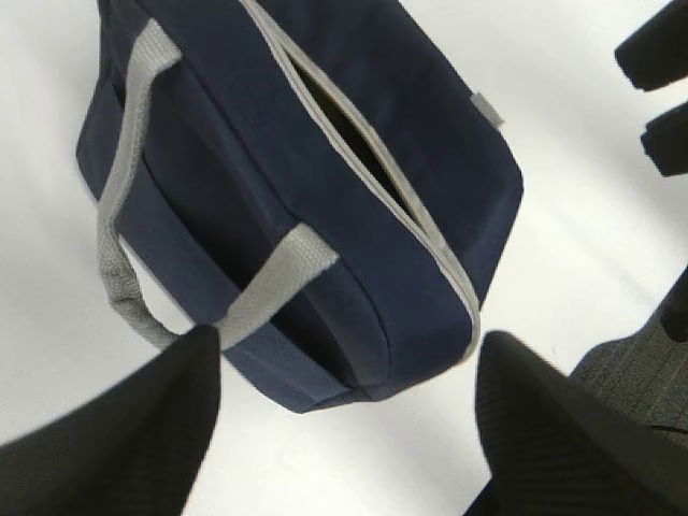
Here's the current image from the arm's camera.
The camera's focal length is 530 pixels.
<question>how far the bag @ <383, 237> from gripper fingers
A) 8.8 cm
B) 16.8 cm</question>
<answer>A</answer>
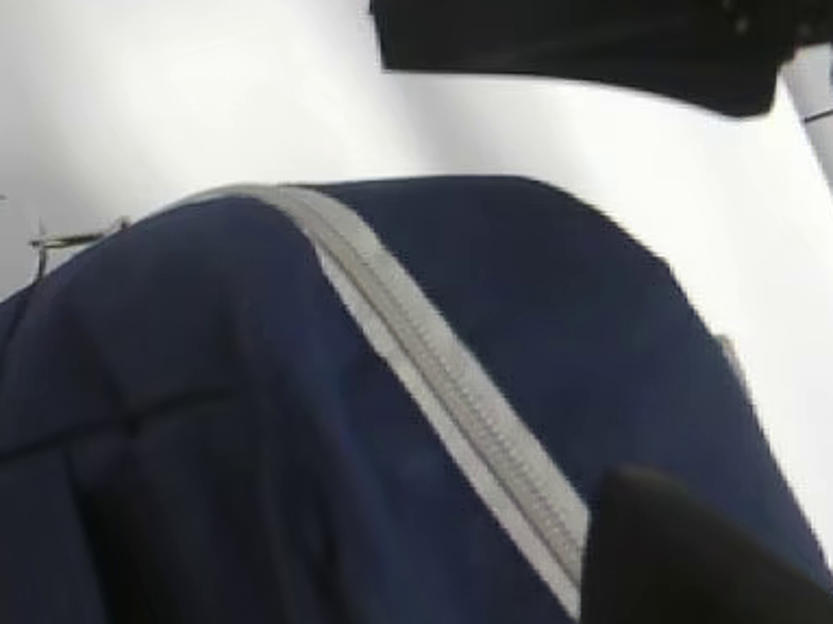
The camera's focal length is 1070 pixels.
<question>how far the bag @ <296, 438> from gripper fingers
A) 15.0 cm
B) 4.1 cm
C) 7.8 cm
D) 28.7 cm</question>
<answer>B</answer>
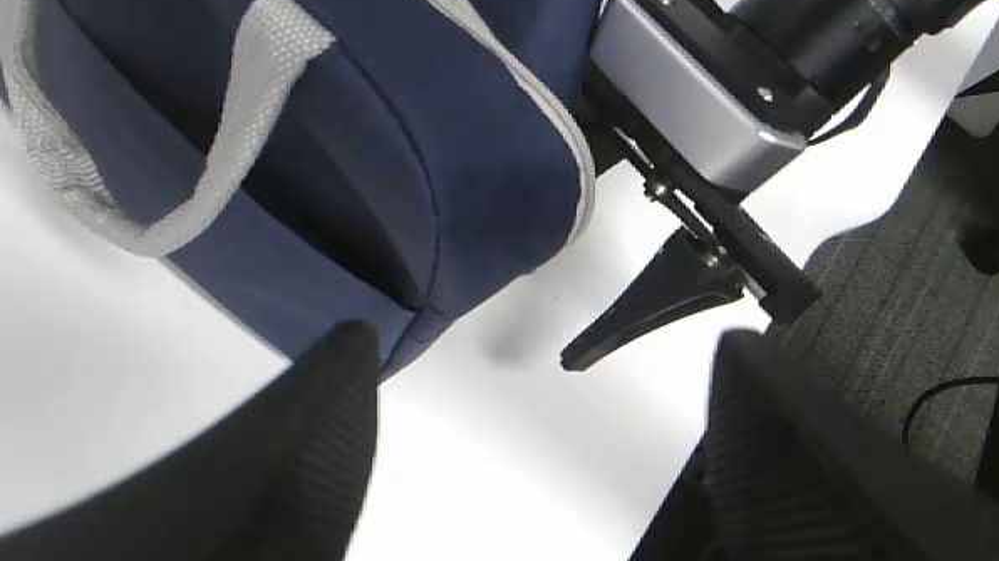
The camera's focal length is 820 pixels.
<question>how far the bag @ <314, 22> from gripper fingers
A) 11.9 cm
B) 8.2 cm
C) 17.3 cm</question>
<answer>A</answer>
